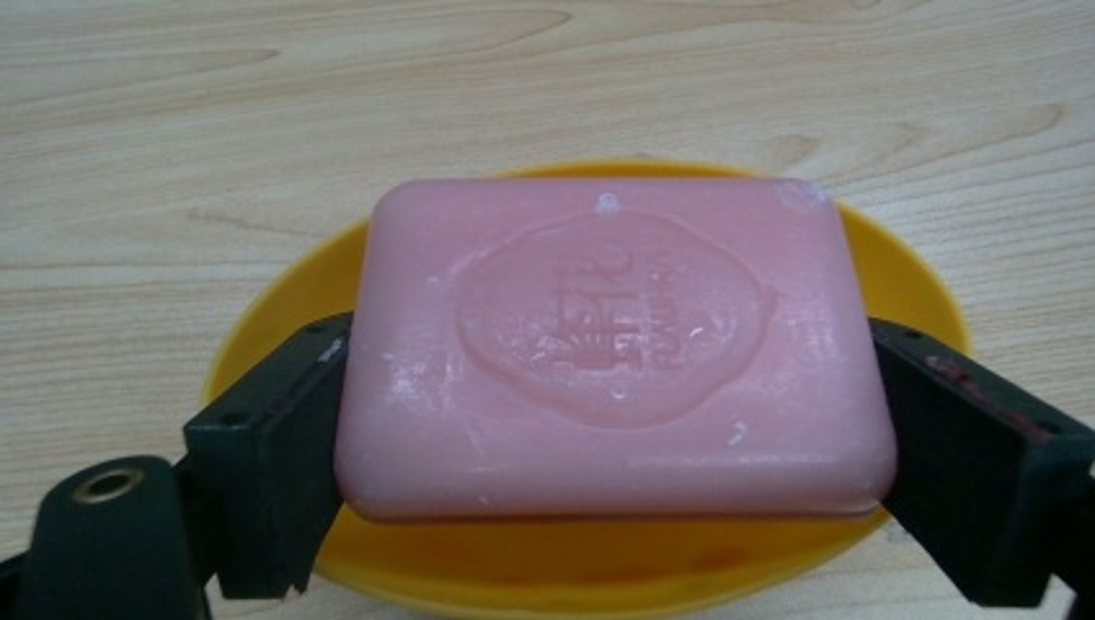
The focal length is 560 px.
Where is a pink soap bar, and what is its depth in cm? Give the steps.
Location: (613, 365)
Edge pixels: (351, 349), (870, 345)
Size in the image = sqrt((870 - 351)**2 + (349 - 345)**2) = 519 px
Real size ~ 7.3 cm
Distance = focal length * real size / size in the image = 560 * 7.3 / 519 = 7.9 cm
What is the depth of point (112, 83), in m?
0.180
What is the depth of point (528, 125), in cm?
17.7
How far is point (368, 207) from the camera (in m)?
0.166
